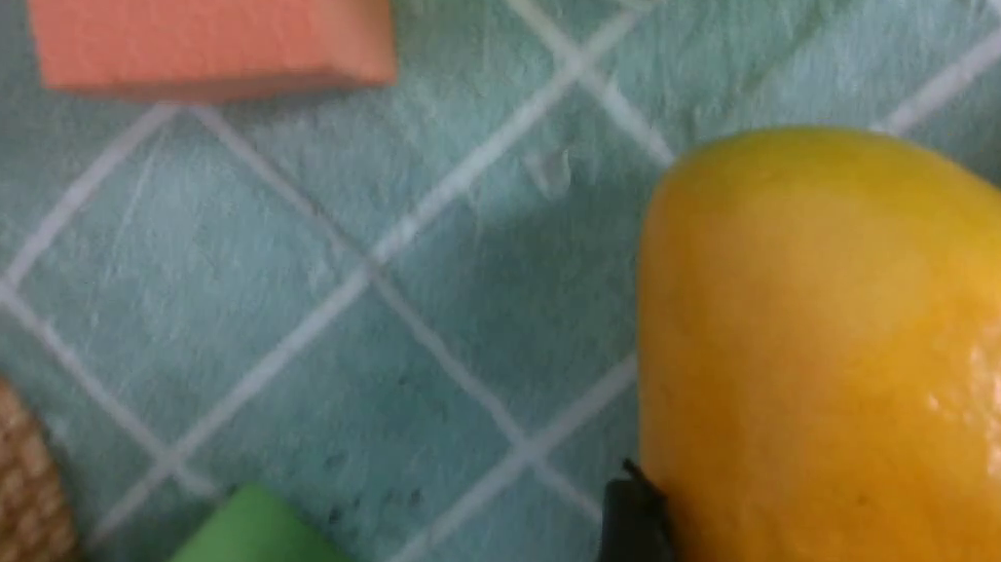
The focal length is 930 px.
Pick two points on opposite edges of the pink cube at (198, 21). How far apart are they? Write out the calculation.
Actual size ≈ 4.8 cm
Edges: (30, 21), (392, 21)
Apparent size = 392 − 30 = 362 px
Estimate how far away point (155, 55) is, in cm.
11.0
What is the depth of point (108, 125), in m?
0.150
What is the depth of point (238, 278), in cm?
15.2
